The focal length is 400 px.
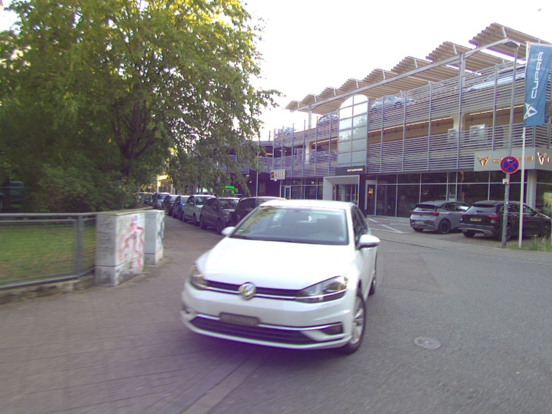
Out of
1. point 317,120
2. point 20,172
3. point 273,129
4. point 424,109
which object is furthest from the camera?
point 273,129

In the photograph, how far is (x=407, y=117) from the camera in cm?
2884

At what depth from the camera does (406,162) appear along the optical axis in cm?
2720

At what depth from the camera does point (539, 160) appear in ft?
64.4

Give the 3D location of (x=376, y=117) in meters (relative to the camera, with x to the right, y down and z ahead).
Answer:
(7.52, -6.45, 30.04)

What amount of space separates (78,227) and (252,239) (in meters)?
2.90

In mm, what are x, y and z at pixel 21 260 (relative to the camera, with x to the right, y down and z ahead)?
(-4122, 827, 6322)

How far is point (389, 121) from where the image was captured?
29.9 m

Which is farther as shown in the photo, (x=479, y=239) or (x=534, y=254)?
(x=479, y=239)

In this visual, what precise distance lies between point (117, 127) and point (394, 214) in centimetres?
1994

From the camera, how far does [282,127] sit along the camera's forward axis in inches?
1650

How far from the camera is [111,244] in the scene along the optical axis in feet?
19.6

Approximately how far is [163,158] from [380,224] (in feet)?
42.1

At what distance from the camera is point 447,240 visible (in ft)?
52.3

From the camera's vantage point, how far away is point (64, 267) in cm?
597

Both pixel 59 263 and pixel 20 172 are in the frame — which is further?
pixel 20 172

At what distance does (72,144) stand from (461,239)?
16.0 meters

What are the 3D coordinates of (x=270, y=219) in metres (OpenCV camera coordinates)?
(-0.10, 0.21, 6.83)

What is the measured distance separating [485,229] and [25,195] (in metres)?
17.6

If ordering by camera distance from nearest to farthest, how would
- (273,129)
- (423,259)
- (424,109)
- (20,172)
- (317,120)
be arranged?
(423,259) → (20,172) → (424,109) → (317,120) → (273,129)

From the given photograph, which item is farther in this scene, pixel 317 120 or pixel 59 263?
pixel 317 120

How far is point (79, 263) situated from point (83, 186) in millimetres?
6370

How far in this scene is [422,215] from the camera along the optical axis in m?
20.0
